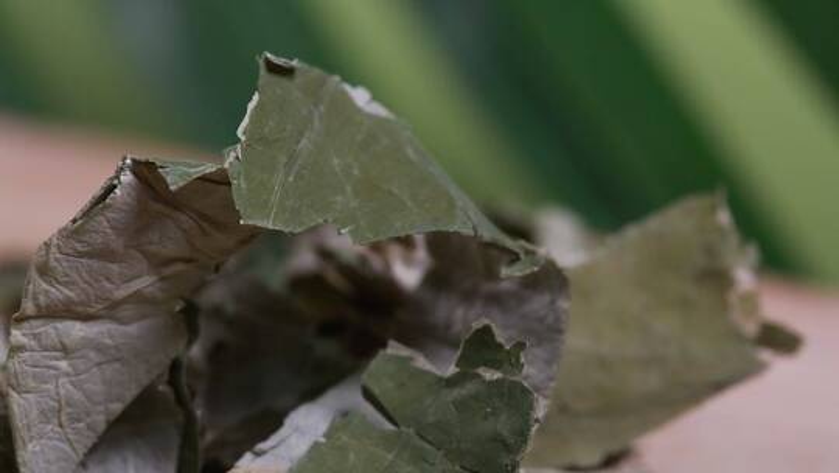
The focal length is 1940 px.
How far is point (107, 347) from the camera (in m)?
0.14
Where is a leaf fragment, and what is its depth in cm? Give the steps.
Location: (651, 332)
Edge pixels: (558, 465), (729, 217)
Size in pixels = sqrt((729 - 558)^2 + (465 - 217)^2) = 301 px
True size: about 2.8 cm
Distance from the camera = focal length * true size / size in pixels = 1940 * 2.8 / 301 = 18.0 cm
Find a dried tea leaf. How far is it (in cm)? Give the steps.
Location: (339, 164)
Edge pixels: (246, 120), (522, 248)
Size in pixels = sqrt((522 - 246)^2 + (248 - 120)^2) = 304 px
True size: about 2.2 cm
Distance from the camera = focal length * true size / size in pixels = 1940 * 2.2 / 304 = 14.0 cm
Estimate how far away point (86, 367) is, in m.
0.14
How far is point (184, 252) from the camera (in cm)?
14.1
